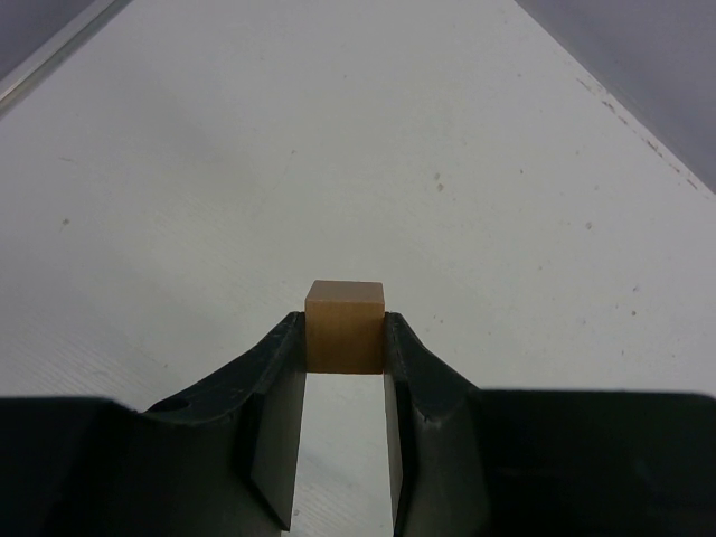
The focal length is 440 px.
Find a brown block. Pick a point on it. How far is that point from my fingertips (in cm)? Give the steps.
Where the fingertips would meet: pixel (341, 344), depth: about 14.8 cm
Brown block: pixel (344, 310), depth: about 13.8 cm
Ahead = object depth - fingertip depth = 13.8 - 14.8 = -1.0 cm
Right of the fingertips: about 0.1 cm
Down from the fingertips: about -1.2 cm
Distance = sqrt(ahead^2 + right^2 + down^2) = sqrt((-1.0)^2 + 0.1^2 + (-1.2)^2) = 1.6 cm
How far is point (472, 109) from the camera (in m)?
0.449
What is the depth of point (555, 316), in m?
0.443
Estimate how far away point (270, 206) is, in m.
0.372
